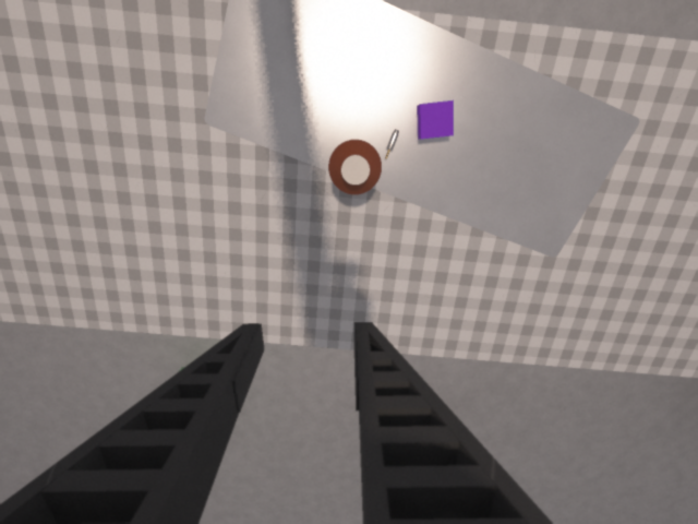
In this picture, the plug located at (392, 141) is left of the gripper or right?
The answer is right.

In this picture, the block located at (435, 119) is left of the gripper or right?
The answer is right.

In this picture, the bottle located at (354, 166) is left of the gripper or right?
The answer is right.

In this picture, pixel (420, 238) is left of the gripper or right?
The answer is right.

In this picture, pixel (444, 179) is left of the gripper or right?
The answer is right.

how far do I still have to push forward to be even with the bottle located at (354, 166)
27.9 centimeters along the approach axis.

